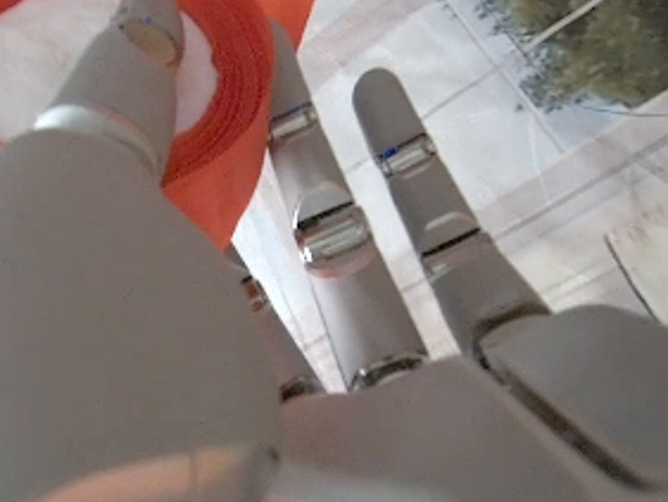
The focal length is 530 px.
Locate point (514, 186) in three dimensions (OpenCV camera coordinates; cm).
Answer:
(11.7, -4.0, 41.9)

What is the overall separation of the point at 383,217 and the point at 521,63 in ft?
0.447

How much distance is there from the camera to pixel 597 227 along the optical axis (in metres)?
0.403

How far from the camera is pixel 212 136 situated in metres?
0.109

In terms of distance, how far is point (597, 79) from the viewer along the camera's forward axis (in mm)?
422

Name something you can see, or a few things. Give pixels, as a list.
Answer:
- spool (10, 67)

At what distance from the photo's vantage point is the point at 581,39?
16.94 inches

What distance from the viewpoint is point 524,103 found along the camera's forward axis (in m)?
0.429

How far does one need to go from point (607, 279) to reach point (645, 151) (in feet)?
0.262

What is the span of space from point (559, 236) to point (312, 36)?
243 mm

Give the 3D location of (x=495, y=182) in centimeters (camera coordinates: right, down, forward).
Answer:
(10.6, -4.4, 42.2)

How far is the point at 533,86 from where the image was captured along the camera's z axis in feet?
1.410

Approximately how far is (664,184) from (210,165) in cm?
36.8

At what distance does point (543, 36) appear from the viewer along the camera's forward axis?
0.436m

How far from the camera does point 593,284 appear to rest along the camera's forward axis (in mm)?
396
